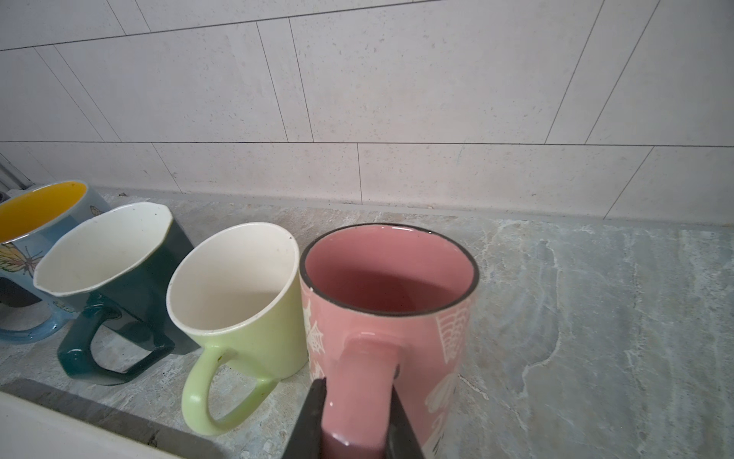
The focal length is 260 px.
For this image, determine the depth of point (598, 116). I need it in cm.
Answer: It's about 25.7 cm away.
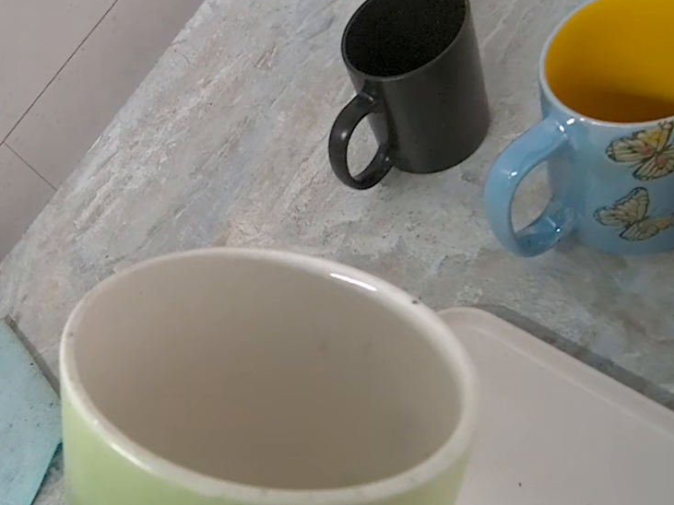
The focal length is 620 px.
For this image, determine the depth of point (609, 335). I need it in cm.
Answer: It's about 38.2 cm away.
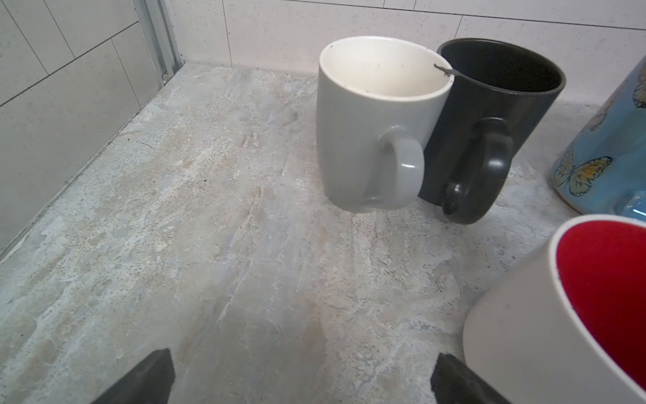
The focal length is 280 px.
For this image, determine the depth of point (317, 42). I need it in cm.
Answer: It's about 39.4 cm away.
